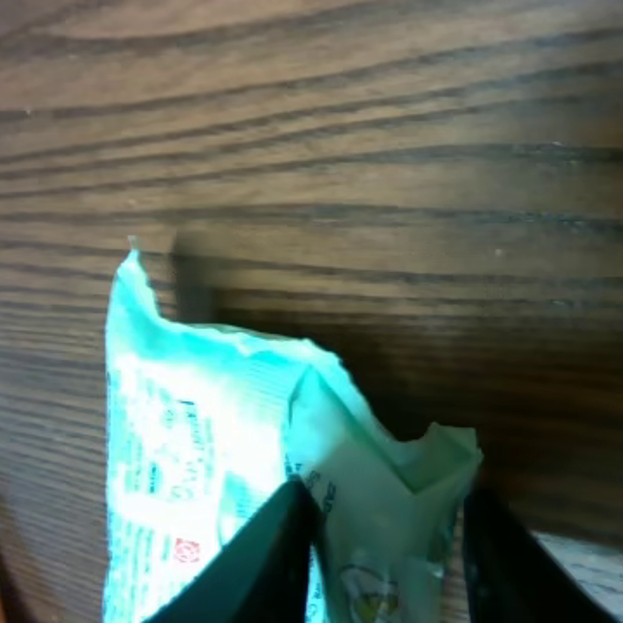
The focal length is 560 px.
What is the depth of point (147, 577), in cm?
10.3
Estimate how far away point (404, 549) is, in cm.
8.4
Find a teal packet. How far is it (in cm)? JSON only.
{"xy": [237, 405], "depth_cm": 9.1}
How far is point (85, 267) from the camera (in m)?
0.13
